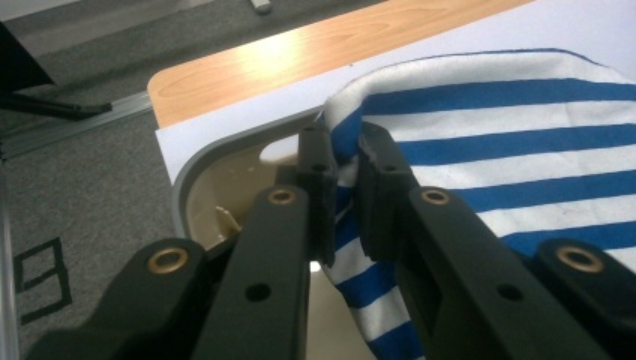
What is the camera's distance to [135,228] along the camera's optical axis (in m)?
0.985

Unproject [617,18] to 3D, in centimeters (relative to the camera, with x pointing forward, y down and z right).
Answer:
(38.3, -19.0, 35.2)

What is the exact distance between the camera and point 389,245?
0.092 meters

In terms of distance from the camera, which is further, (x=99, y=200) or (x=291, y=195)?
(x=99, y=200)

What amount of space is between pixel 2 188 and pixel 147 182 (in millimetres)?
453

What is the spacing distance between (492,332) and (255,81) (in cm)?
34.5

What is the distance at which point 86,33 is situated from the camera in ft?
4.474

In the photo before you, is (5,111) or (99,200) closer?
(99,200)

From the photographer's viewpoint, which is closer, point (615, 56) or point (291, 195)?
point (291, 195)

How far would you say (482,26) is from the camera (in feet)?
1.222

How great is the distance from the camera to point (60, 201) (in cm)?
102.6

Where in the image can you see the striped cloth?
[479, 141]

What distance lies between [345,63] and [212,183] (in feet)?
0.770

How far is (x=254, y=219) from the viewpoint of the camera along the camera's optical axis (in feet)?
0.237

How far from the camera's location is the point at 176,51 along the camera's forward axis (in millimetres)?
1307

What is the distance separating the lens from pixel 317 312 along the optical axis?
8.56 inches

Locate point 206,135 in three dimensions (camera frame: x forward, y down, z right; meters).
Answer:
(0.293, -0.040, -0.101)

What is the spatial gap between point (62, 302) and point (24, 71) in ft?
2.349
